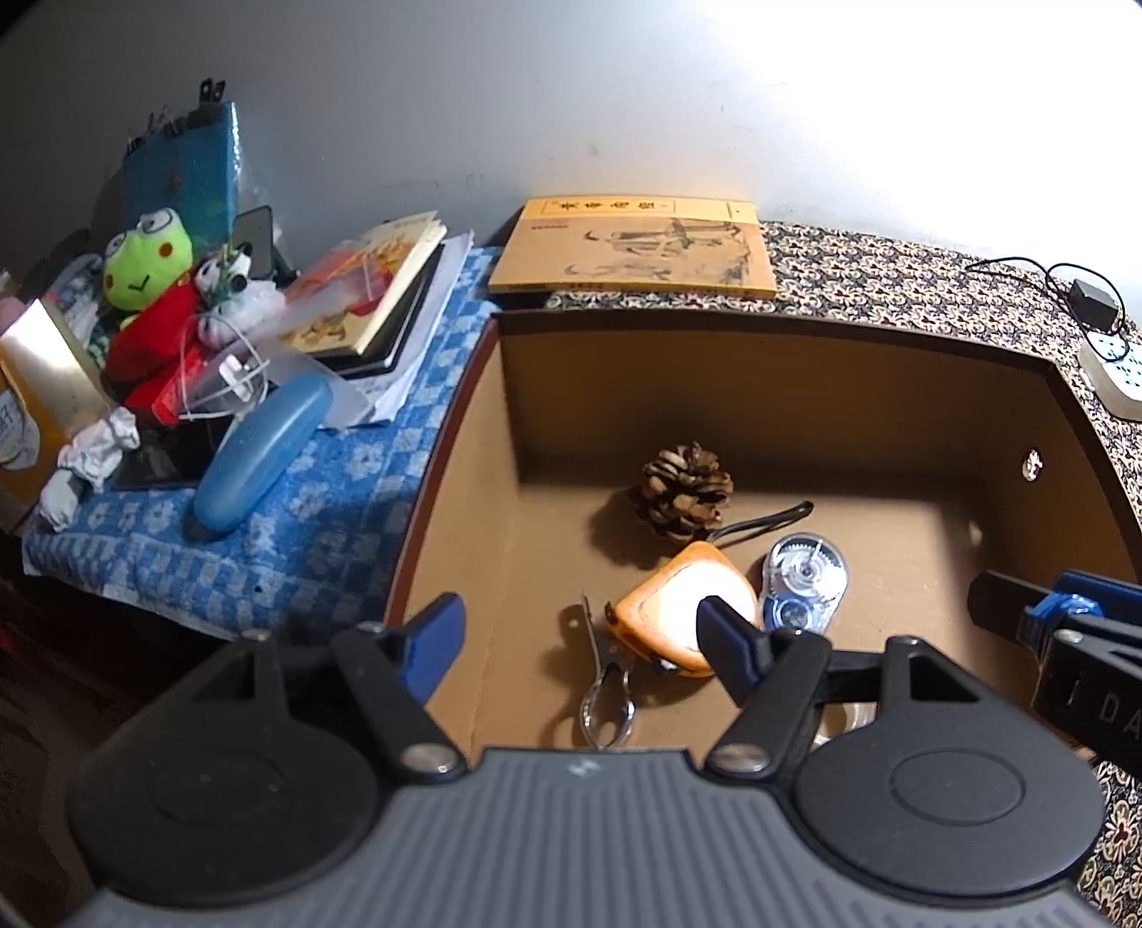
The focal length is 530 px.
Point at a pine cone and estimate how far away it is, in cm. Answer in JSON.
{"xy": [686, 493], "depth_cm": 26.6}
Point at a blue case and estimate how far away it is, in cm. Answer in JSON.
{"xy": [265, 457], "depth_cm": 33.1}
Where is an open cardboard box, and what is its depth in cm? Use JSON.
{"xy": [714, 322], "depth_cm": 23.7}
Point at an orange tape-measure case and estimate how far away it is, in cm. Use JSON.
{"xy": [664, 607], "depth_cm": 22.4}
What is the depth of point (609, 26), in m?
0.373
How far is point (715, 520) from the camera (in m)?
0.260
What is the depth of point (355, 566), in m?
0.303
